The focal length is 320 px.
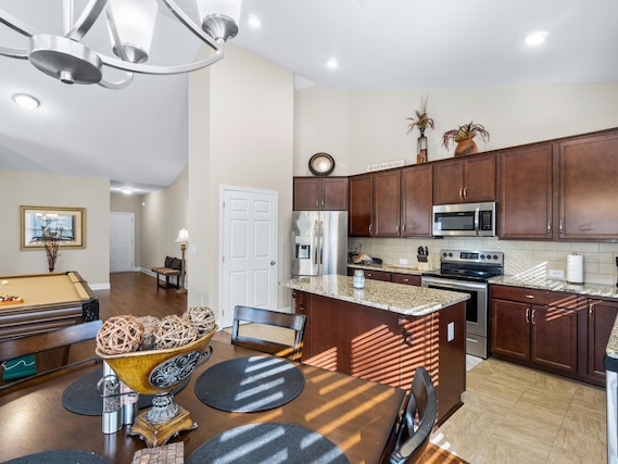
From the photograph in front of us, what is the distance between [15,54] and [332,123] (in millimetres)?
4610

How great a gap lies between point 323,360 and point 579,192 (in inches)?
111

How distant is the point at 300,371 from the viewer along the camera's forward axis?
1323 millimetres

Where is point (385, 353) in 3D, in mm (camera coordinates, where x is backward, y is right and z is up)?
(-2252, 530, -855)

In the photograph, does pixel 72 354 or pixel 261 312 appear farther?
pixel 72 354

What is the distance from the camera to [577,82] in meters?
3.40

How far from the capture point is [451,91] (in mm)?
4343

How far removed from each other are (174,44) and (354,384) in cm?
486

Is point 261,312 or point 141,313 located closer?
point 261,312

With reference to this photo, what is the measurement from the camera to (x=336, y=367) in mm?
2584

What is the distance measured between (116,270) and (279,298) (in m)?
7.97

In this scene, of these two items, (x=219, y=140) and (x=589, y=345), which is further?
(x=219, y=140)

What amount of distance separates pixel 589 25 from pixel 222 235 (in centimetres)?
416

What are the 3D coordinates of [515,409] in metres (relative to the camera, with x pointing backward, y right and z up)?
(-2.48, 1.57, -1.35)

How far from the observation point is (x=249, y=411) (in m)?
1.01

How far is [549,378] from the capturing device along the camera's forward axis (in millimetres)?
2999

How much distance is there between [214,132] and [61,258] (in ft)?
17.8

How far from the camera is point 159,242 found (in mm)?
9361

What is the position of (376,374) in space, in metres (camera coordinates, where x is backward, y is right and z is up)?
(-2.29, 0.48, -1.02)

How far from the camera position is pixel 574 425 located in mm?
2285

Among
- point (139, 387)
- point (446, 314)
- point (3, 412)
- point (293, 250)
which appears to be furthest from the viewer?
point (293, 250)

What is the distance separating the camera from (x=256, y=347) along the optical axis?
179 centimetres

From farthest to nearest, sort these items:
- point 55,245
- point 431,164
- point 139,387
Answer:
point 55,245 → point 431,164 → point 139,387
